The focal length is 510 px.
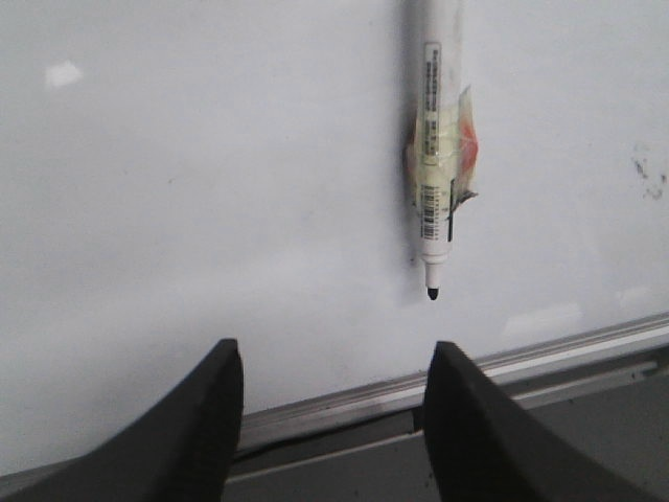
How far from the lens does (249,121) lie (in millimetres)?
199

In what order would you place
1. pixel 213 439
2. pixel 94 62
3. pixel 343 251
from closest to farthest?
pixel 213 439
pixel 94 62
pixel 343 251

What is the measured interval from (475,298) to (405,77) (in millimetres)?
116

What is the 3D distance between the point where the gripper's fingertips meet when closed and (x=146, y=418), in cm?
4.7

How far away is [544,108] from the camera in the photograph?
210mm

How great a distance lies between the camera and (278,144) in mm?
204

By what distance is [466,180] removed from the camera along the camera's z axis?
0.720 feet

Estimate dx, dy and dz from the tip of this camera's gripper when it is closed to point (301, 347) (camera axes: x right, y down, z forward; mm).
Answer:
(-16, 25, 137)

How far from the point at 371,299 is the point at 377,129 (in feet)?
0.27

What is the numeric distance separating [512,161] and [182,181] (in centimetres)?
13.7

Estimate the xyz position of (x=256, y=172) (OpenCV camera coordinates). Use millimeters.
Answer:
(-32, -24, 209)

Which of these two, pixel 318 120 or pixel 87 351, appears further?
pixel 87 351

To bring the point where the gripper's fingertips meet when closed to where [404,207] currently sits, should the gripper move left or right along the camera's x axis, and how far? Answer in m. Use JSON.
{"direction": "right", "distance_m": 0.030}

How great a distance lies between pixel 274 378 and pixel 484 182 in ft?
0.46

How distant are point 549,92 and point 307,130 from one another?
0.10 m

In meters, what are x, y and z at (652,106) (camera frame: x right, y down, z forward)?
(0.131, -0.051, 0.215)

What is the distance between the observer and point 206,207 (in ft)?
0.70

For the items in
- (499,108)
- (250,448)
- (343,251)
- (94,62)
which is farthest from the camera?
(250,448)

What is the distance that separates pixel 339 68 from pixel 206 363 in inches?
5.15

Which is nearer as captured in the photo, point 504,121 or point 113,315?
point 504,121

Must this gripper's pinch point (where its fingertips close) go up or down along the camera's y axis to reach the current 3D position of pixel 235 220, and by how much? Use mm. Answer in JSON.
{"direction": "up", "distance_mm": 37}

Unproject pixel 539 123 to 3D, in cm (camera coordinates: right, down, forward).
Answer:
(8.4, -4.4, 21.3)

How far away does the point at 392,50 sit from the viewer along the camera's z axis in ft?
0.63

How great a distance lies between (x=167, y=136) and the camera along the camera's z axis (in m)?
0.20

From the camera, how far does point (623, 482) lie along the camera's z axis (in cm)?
6.7

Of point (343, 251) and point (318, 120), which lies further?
point (343, 251)

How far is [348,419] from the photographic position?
0.908ft
